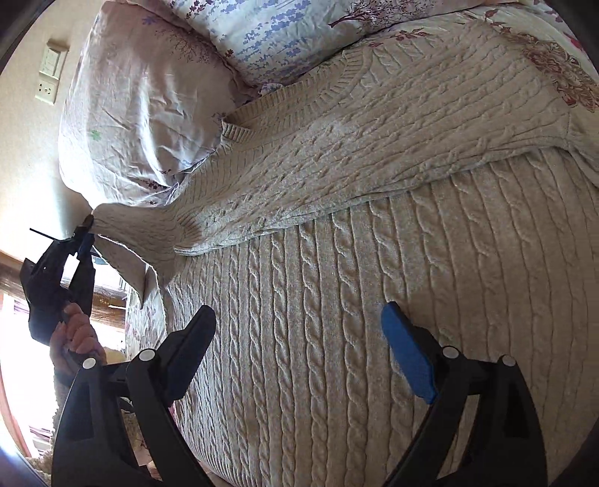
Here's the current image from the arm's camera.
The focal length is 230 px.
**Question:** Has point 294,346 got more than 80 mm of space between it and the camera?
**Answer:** Yep.

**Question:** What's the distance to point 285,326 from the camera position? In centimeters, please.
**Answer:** 15.2

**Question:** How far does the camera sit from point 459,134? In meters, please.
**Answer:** 0.098

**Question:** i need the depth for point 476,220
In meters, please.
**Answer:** 0.093

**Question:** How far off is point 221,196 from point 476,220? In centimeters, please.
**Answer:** 25.1

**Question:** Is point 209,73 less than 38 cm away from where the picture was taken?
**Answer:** Yep.

